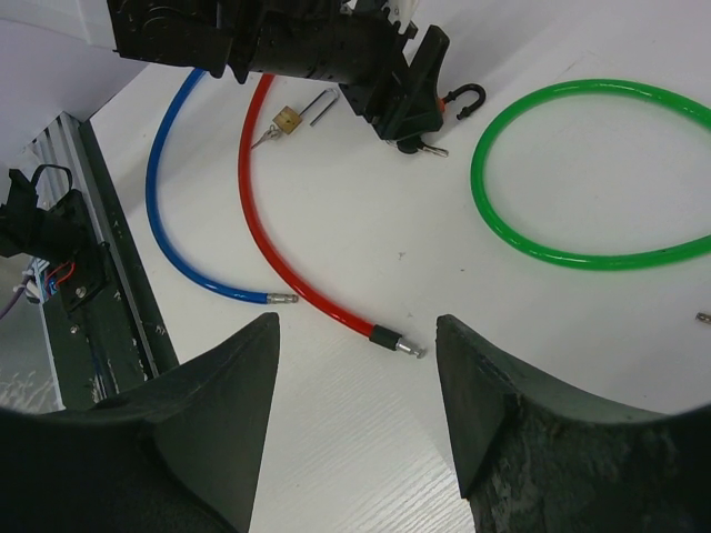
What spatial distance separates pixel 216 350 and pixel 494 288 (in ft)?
1.007

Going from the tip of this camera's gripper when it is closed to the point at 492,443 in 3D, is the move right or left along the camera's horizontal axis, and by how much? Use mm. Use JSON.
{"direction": "right", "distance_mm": 27}

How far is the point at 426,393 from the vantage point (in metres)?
0.367

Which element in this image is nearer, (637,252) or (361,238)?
(637,252)

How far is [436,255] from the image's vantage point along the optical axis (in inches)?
15.97

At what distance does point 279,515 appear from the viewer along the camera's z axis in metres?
0.381

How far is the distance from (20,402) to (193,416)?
639 millimetres

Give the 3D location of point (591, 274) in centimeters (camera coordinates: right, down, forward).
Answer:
(18.7, 0.3, 34.8)

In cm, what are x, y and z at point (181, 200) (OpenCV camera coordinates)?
(-23.2, -9.3, 56.4)

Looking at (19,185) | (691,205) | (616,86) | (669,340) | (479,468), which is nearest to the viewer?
(479,468)

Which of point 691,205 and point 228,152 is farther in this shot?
point 228,152

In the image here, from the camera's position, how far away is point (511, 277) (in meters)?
0.372

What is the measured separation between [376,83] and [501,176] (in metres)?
0.144

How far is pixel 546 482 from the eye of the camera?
0.063 m

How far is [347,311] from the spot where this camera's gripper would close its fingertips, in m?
0.273

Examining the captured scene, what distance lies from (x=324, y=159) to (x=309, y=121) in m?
0.064

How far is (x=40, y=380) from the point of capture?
0.549 meters

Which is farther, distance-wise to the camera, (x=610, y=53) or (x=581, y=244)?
(x=610, y=53)

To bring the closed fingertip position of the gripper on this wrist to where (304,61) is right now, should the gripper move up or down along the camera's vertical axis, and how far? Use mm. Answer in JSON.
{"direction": "up", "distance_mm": 178}

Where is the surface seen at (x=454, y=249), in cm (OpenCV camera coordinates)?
(8.8, -2.0, 40.0)

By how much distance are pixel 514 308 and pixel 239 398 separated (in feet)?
1.003

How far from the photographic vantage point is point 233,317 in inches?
18.51

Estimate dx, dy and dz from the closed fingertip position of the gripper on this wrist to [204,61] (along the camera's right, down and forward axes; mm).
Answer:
(-106, -164, 150)

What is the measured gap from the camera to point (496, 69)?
0.448m

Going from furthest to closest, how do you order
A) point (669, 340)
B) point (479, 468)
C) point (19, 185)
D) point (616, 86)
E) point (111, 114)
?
point (111, 114) > point (19, 185) > point (616, 86) > point (669, 340) > point (479, 468)

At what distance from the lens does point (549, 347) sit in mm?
343

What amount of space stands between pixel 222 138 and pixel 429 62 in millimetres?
326
